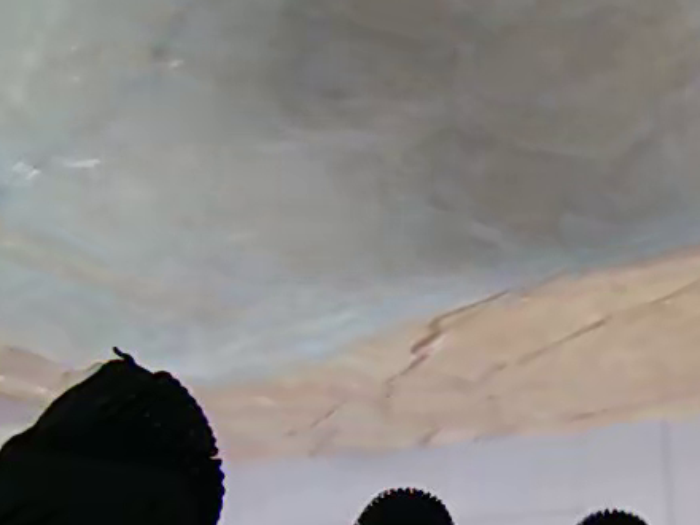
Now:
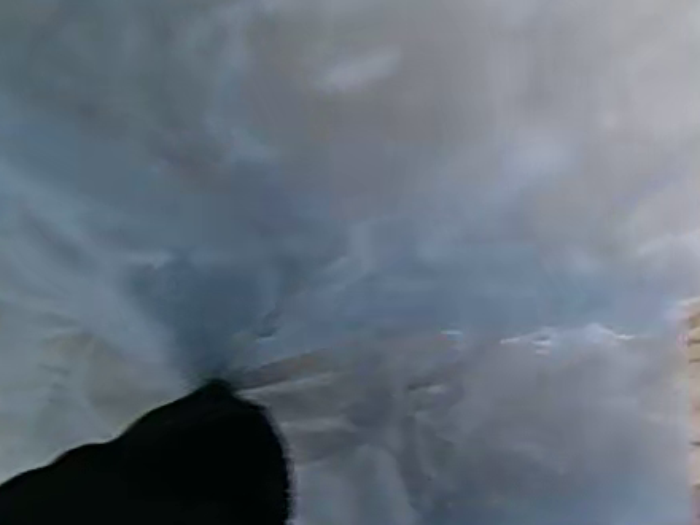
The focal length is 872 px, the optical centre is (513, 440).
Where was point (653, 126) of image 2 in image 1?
out of view
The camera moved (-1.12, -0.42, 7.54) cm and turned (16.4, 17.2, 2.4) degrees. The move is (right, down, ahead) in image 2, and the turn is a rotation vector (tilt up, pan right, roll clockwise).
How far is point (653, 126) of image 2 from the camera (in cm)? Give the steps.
In image 1: out of view, so can't triangulate
Estimated depth ≈ 7.9 cm
